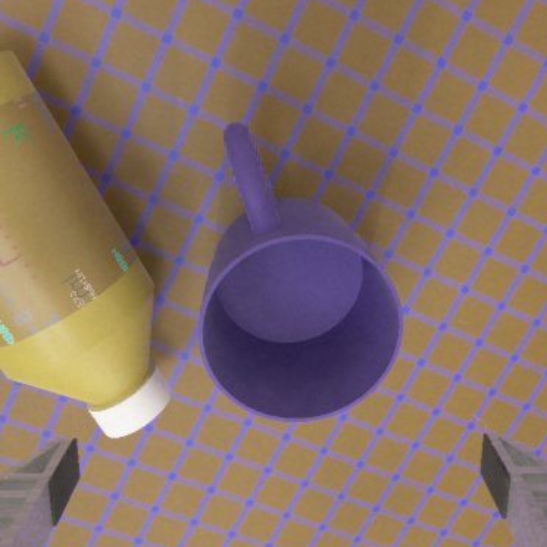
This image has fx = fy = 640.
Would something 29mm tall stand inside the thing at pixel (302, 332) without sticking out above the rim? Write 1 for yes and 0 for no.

1

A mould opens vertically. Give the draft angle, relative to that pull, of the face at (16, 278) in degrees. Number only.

81

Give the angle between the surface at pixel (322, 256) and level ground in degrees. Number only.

0

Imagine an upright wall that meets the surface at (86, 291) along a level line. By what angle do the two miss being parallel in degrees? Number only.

53

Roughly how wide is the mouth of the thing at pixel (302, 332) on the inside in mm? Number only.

69

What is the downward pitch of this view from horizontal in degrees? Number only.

68

